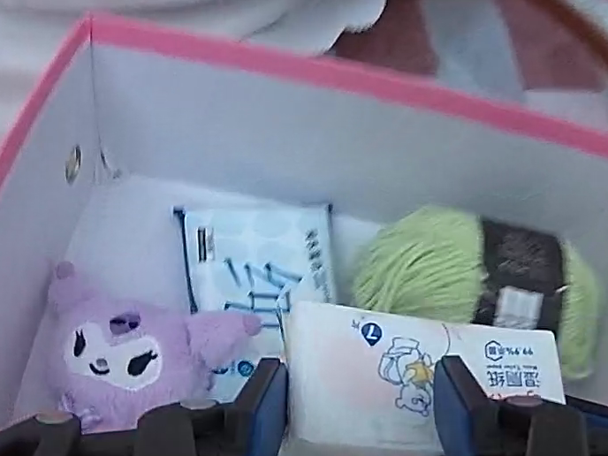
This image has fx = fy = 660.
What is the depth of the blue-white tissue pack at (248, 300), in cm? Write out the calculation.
Actual size ≈ 6.8 cm
Edges: (190, 305), (335, 295)
Size in pixels = √((335 − 190)² + (305 − 295)²) = 145 px
Depth = focal length × actual size ÷ size in pixels = 660 × 6.8 ÷ 145 = 31.0 cm
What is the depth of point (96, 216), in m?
0.333
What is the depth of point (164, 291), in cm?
31.9
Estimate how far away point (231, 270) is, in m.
0.312
